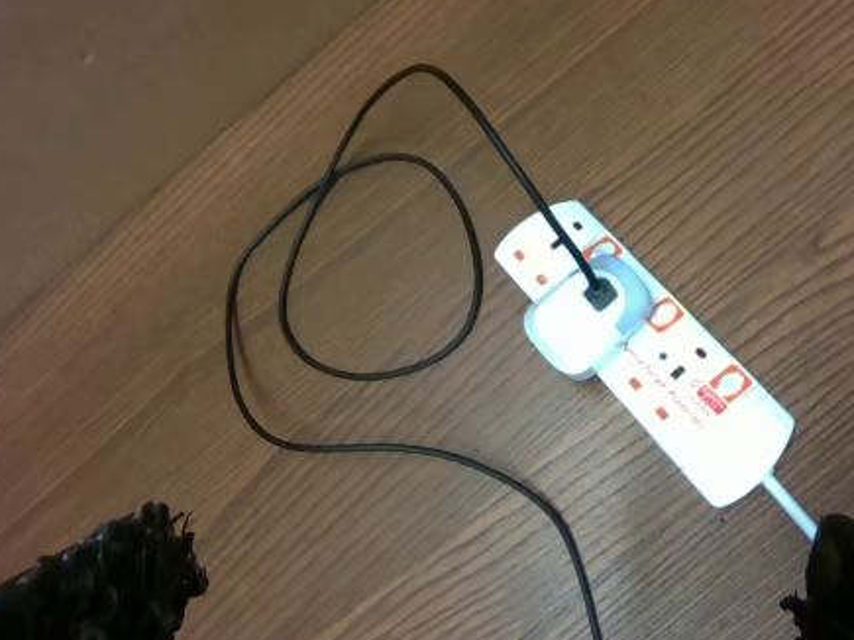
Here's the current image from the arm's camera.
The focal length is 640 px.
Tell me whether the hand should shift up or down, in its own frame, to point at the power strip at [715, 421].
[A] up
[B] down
B

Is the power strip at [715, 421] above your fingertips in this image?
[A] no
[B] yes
B

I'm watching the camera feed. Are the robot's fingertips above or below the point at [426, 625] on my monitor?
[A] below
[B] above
B

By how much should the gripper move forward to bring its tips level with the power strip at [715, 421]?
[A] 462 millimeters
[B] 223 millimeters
B

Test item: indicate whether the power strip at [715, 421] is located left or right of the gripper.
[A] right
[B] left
A

